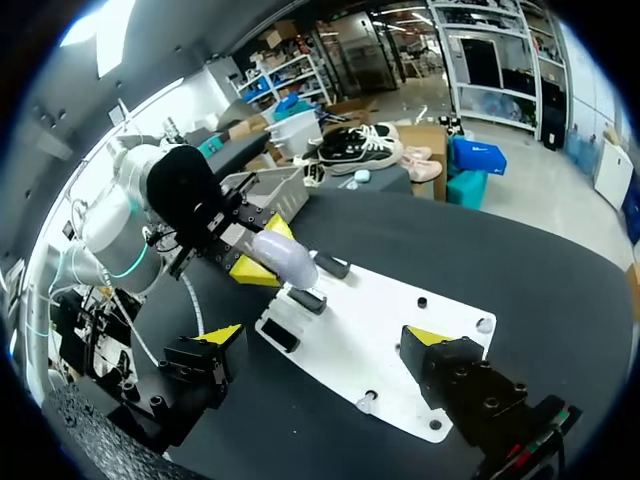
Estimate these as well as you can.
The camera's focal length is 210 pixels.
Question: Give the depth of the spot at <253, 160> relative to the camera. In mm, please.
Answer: It's 1388mm away.

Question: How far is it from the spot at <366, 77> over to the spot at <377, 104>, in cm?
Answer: They're about 129.0cm apart.

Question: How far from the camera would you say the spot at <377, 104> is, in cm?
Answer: 318.8cm or so.

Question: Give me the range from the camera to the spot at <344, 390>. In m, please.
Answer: I'd say 0.200m.

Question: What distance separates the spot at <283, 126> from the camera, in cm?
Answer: About 146.3cm.

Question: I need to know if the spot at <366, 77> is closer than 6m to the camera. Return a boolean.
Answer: True

